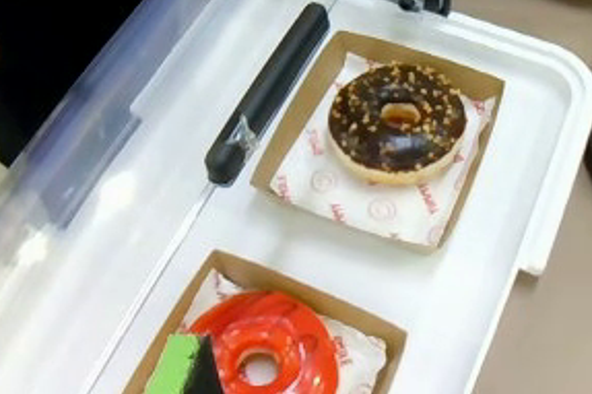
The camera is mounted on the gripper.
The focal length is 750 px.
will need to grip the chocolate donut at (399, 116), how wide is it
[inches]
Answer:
3.6 inches
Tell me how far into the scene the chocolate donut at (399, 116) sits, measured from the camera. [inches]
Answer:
20.0 inches or so.
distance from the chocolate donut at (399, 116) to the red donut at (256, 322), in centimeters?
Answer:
Around 17.4 centimeters, point to point.
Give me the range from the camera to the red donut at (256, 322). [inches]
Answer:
16.2 inches, roughly.
